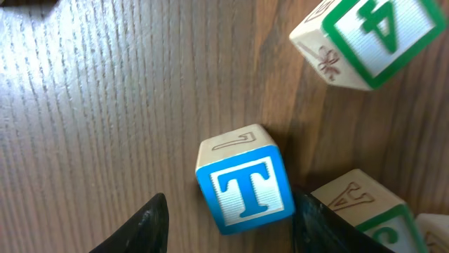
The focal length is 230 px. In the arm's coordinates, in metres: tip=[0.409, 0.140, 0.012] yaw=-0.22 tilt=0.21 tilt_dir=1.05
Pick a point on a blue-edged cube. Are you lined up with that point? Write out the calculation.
Blue-edged cube: pixel (240, 171)
Where the gripper would land: (221, 209)
Gap right in the picture ≈ 0.006 m
Gap up in the picture ≈ 0.021 m
Picture right, in the arm's axes = (cos(yaw), sin(yaw)) = (cos(-0.22), sin(-0.22)) = (0.976, -0.218)
Picture up, in the arm's axes = (-sin(yaw), cos(yaw)) = (0.218, 0.976)
Move = gap right × picture right + gap up × picture up = 0.006 × (0.976, -0.218) + 0.021 × (0.218, 0.976) = (0.010, 0.019) m
Goal = tip + move = (0.409, 0.140) + (0.010, 0.019) = (0.419, 0.159) m
Distance to move = √(0.010² + 0.019²) = 0.021 m
Lined up (within 0.02 m)? 0.021 ≥ 0.02, so no
